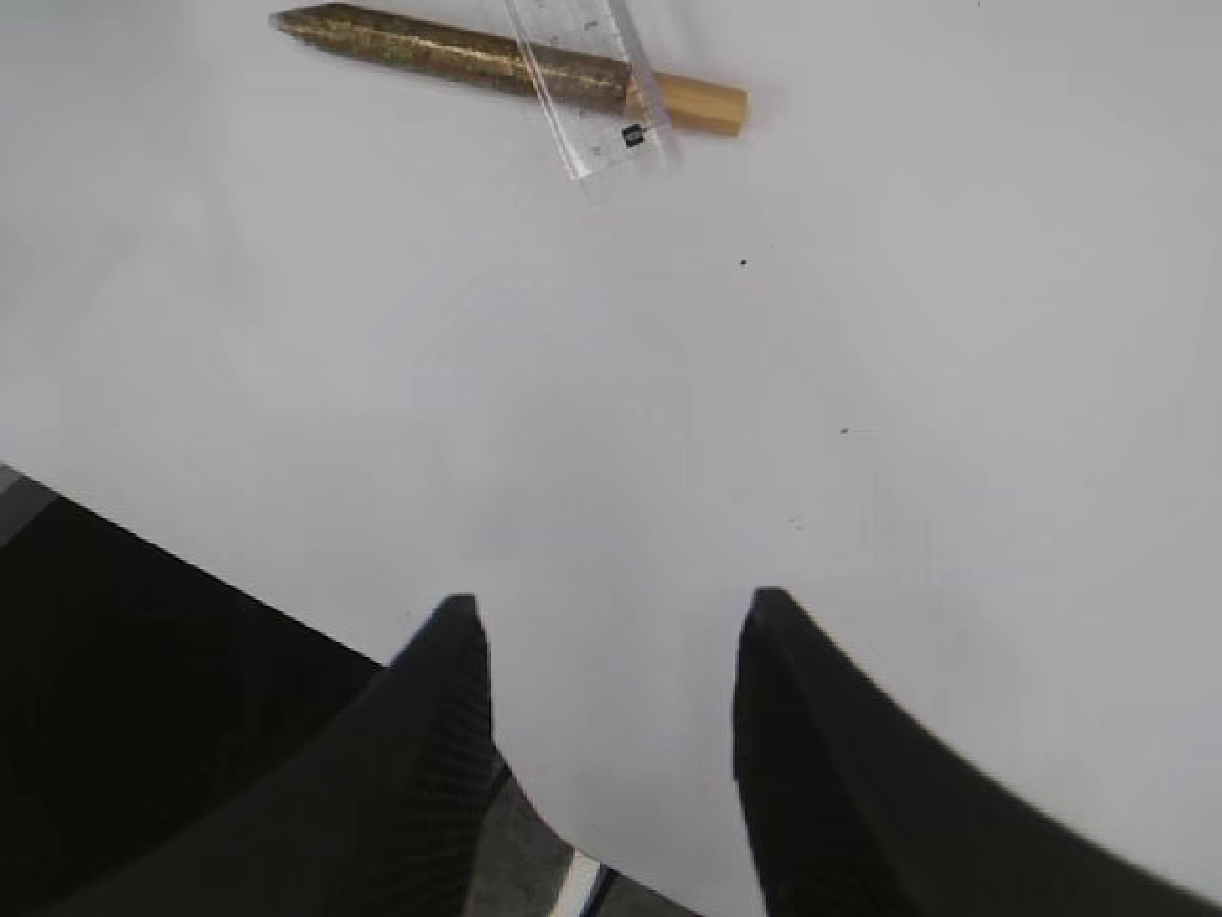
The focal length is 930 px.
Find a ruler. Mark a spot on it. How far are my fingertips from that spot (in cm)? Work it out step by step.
Where the fingertips would meet: at (606, 620), depth ~ 12.1 cm
Ruler: at (600, 142), depth ~ 26.3 cm
Forward = object depth - fingertip depth = 26.3 - 12.1 = 14.2 cm
Right of the fingertips ~ -0.3 cm
Down from the fingertips ~ -10.4 cm
Total distance = sqrt(forward**2 + right**2 + down**2) = sqrt(14.2**2 + (-0.3)**2 + (-10.4)**2) = 17.6 cm
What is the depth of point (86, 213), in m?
0.279
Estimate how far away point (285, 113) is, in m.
0.271
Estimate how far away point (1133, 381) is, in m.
0.273
